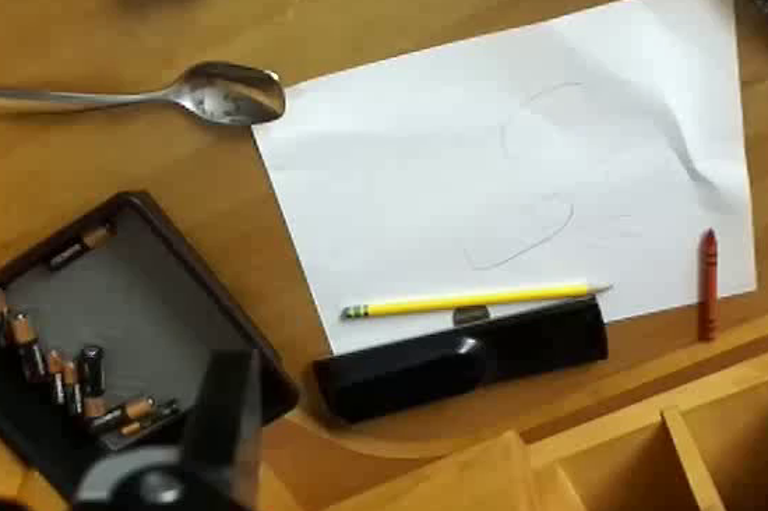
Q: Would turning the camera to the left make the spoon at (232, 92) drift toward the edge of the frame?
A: No
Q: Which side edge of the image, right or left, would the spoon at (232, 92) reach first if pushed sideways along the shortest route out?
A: Left
